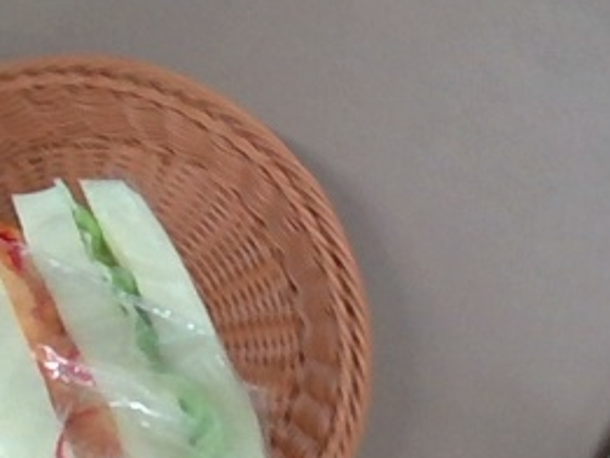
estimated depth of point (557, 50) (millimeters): 483
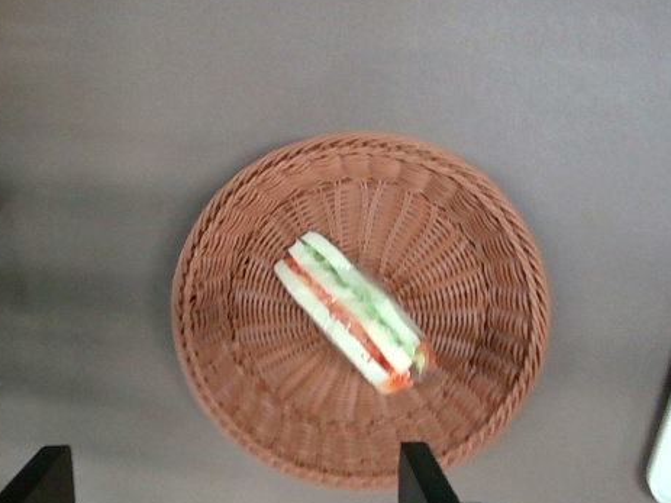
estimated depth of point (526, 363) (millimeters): 444
